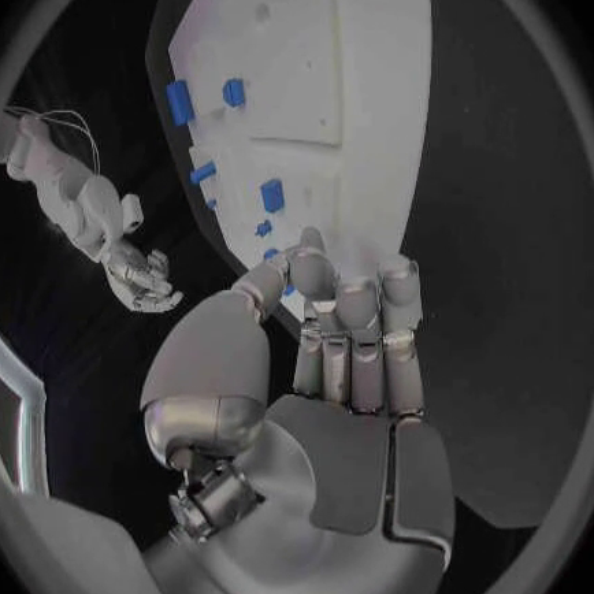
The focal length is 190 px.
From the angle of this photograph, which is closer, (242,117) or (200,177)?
(242,117)

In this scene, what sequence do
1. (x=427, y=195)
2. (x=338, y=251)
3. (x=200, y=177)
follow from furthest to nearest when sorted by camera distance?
(x=200, y=177), (x=338, y=251), (x=427, y=195)

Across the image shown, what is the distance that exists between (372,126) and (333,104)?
0.080ft

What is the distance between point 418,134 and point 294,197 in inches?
4.08

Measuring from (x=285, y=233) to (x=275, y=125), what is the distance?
90 mm

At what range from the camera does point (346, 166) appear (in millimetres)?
103

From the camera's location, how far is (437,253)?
94 millimetres

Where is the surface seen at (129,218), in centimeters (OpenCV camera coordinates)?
(-27.2, -10.1, 21.4)

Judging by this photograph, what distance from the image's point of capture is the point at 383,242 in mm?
114

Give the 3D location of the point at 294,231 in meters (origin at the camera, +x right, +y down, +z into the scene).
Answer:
(-0.002, -0.051, 0.176)

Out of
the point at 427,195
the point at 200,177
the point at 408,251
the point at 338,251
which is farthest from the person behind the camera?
the point at 200,177

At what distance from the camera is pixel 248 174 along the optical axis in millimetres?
182

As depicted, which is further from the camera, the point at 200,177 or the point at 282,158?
the point at 200,177

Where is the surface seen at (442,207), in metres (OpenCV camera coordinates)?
(0.081, -0.039, 0.078)

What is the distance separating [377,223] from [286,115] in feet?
0.285

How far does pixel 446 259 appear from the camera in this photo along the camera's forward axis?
0.090 meters

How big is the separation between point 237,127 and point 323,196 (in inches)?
4.56

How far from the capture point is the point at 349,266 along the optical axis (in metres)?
0.147

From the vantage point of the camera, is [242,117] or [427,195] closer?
[427,195]

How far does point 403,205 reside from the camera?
0.304 ft

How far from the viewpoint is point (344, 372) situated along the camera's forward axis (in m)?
0.093

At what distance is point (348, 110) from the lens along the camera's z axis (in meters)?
0.082

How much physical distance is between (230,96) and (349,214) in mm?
128
